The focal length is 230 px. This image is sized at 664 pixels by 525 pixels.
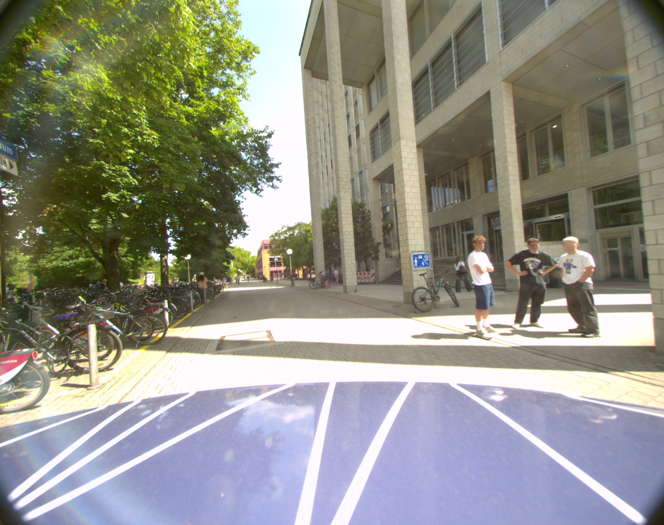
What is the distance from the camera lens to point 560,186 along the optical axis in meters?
12.4

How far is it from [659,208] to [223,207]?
513 inches

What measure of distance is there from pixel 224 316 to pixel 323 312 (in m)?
3.64

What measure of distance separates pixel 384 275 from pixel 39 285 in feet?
110

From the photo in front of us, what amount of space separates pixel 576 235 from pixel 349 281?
1185 centimetres

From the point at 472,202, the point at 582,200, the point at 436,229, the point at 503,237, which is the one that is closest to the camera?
the point at 503,237

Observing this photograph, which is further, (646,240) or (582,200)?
(582,200)

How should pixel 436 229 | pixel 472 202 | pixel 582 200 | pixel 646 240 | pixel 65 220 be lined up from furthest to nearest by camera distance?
pixel 436 229 → pixel 472 202 → pixel 582 200 → pixel 65 220 → pixel 646 240

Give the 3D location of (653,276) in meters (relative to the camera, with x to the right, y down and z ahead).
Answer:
(4.27, 0.16, 3.11)

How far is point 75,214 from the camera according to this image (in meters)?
6.80

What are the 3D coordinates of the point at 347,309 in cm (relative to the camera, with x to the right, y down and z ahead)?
(52, 167, 875)

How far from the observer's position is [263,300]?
1341 centimetres

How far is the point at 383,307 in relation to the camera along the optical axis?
8.52 metres

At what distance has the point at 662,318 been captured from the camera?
306cm

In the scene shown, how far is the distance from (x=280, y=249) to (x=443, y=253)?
40097 millimetres

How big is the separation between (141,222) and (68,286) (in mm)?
25091

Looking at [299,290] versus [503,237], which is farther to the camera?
[299,290]

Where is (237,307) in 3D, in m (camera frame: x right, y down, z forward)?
(-4.46, 1.97, 10.87)

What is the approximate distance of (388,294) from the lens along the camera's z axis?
12.2 metres

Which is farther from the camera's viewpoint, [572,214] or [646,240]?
[572,214]

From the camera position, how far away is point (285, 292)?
18.1 metres

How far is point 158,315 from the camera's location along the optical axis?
600 cm

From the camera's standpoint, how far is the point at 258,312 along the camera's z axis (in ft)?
29.8
